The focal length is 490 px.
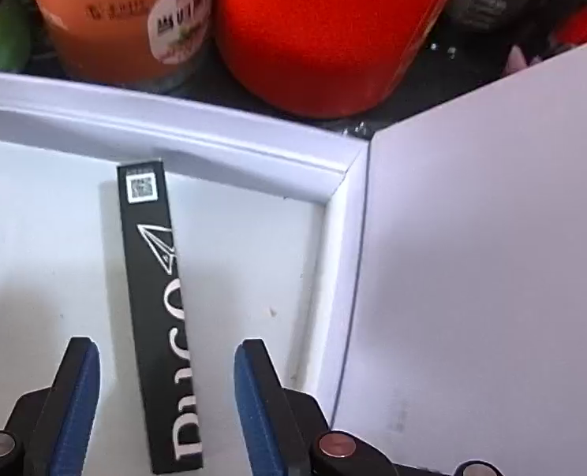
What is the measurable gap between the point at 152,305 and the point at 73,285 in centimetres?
4.6

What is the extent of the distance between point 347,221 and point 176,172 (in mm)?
82

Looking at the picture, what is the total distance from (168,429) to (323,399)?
0.179 feet

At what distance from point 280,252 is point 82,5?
0.129 metres

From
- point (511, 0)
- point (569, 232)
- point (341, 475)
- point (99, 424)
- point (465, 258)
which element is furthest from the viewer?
point (511, 0)

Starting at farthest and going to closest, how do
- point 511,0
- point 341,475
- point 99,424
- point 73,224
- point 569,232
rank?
1. point 511,0
2. point 73,224
3. point 99,424
4. point 569,232
5. point 341,475

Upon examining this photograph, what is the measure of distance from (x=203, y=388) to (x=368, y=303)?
0.081 meters

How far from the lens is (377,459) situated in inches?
3.10

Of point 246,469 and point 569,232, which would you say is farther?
point 246,469

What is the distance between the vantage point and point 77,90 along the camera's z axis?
0.512ft

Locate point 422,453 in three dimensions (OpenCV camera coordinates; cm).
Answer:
(3.4, 5.2, 10.9)

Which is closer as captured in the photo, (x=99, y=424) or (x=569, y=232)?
(x=569, y=232)

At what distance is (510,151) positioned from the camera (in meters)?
0.118

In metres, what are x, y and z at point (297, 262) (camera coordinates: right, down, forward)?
(0.002, 0.010, 0.207)

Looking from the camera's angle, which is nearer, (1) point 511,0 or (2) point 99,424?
(2) point 99,424

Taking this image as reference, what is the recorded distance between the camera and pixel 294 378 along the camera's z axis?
0.191 meters

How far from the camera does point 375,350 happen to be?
0.444 feet

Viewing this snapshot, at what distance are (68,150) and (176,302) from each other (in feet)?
0.302

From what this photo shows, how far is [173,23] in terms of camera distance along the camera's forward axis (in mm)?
181

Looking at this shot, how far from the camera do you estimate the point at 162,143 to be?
183 mm

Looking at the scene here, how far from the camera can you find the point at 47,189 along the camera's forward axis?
194 millimetres

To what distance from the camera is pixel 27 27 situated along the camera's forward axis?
0.646ft

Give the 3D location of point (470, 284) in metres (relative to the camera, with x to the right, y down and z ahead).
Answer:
(0.045, 0.012, 0.117)
